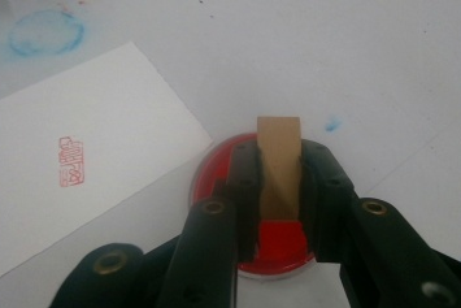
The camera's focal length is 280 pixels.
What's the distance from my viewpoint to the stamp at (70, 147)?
~165 mm
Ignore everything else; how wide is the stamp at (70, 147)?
~14 mm
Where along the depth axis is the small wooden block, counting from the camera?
~102 mm
